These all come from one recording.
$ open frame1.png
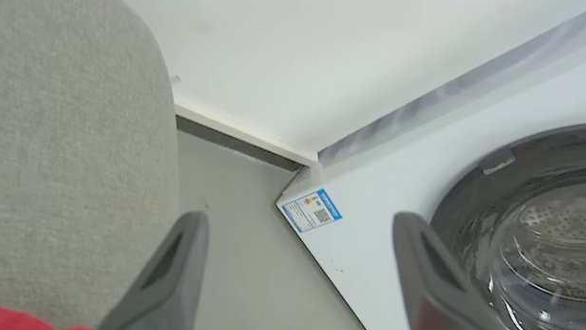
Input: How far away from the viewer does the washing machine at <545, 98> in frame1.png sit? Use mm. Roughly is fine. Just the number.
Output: 538
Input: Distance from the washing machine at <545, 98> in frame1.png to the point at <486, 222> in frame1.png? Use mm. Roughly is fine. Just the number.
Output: 189
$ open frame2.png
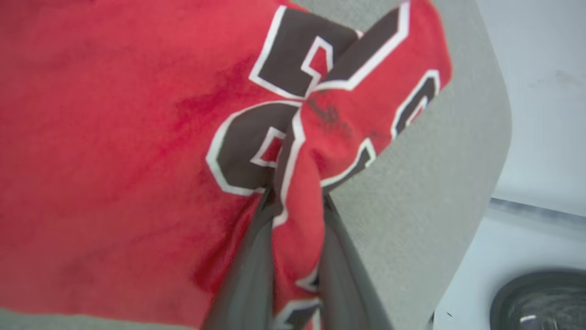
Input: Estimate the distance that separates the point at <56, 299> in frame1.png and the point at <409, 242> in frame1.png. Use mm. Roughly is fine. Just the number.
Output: 214
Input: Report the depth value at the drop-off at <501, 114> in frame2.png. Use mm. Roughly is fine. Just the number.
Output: 309
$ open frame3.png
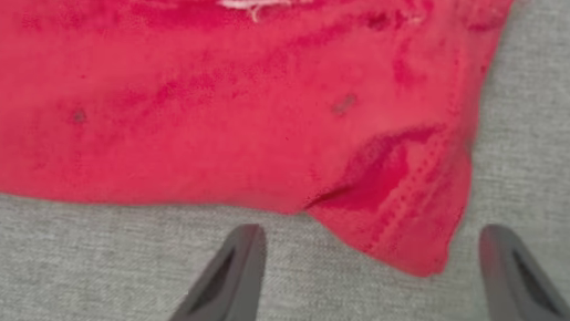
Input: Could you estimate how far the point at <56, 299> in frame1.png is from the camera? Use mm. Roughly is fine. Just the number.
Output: 238
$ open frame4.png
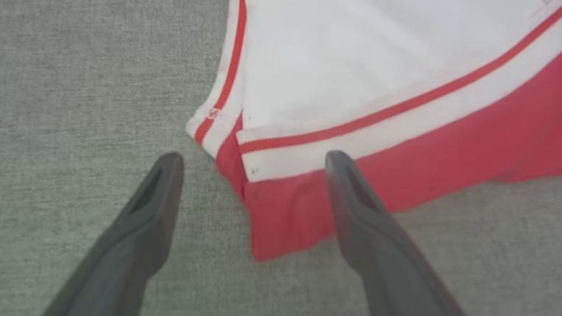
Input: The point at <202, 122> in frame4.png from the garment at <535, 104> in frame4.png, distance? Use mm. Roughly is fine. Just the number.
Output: 135
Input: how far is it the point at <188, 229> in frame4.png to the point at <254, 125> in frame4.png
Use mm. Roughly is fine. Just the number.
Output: 46
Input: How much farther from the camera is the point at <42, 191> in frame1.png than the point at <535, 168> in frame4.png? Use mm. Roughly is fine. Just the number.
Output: 112
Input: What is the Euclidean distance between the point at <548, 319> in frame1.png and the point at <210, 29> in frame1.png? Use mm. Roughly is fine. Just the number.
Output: 654
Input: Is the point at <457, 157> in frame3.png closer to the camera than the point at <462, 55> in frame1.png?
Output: yes
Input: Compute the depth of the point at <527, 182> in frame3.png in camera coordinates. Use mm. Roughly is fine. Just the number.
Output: 140
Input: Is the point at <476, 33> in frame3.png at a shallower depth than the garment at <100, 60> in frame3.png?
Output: yes
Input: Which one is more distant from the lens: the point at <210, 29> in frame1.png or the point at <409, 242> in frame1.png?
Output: point at <210, 29> in frame1.png
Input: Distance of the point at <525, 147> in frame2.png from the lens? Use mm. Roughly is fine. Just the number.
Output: 555
